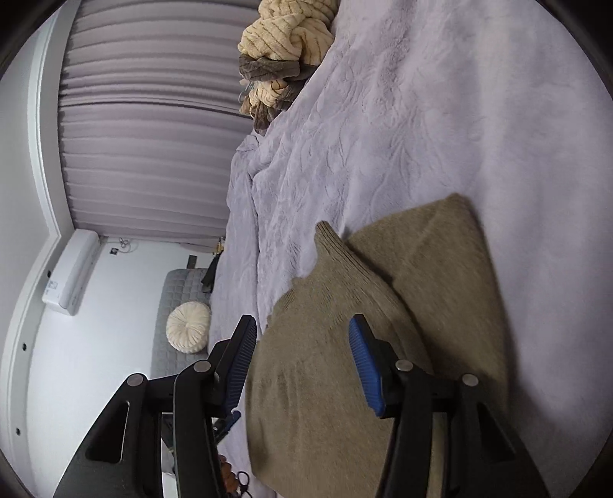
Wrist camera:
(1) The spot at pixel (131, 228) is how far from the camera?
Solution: 1.94 m
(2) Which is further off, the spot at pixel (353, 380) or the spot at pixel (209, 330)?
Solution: the spot at pixel (209, 330)
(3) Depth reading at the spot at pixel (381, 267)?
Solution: 0.15 m
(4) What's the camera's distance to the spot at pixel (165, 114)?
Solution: 1.23 m
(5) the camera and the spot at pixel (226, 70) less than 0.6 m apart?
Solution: nope
